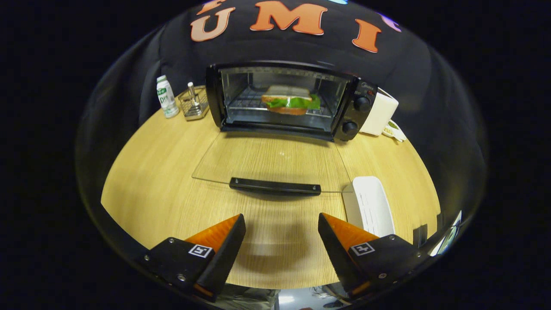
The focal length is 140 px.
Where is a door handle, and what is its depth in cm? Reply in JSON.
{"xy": [275, 187], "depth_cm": 19.4}
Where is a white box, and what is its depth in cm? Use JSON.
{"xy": [380, 112], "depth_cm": 30.3}
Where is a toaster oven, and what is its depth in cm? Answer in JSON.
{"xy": [288, 101], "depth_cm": 25.8}
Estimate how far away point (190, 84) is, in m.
0.246
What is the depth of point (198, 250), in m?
0.060
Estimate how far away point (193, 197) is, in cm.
20.6
